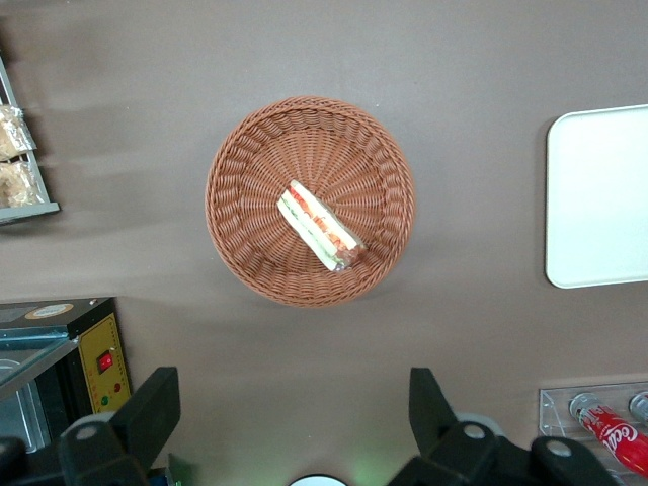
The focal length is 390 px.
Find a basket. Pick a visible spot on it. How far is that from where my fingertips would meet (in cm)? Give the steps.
Where the fingertips would meet: pixel (297, 374), depth ~ 16.3 cm
Basket: pixel (322, 142), depth ~ 56.5 cm
Forward = object depth - fingertip depth = 56.5 - 16.3 = 40.2 cm
Right of the fingertips ~ 0.6 cm
Down from the fingertips ~ -20.5 cm
Total distance = sqrt(forward**2 + right**2 + down**2) = sqrt(40.2**2 + 0.6**2 + (-20.5)**2) = 45.1 cm
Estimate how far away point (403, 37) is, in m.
0.55
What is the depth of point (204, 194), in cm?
59.9
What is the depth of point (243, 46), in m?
0.55
